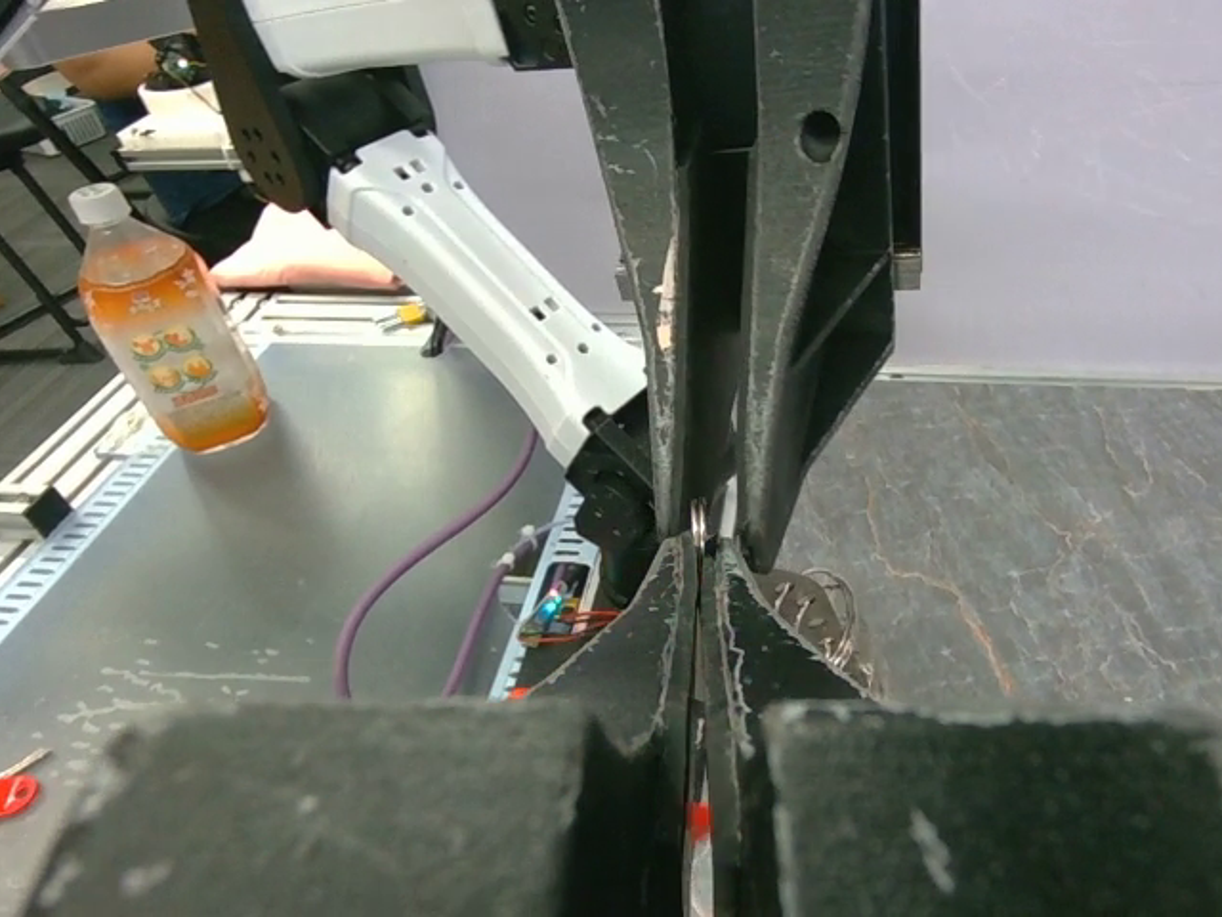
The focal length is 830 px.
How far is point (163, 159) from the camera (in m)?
1.130
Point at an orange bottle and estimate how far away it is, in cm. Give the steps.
Location: (149, 291)
Opposite edges: (93, 186), (225, 445)
Size in the image = √((225 − 93)² + (445 − 186)²) = 291 px
Physical size ≈ 20.1 cm
Depth = focal length × physical size / size in the image = 830 × 20.1 / 291 = 57.3 cm
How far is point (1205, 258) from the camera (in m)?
0.662
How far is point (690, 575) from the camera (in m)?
0.120
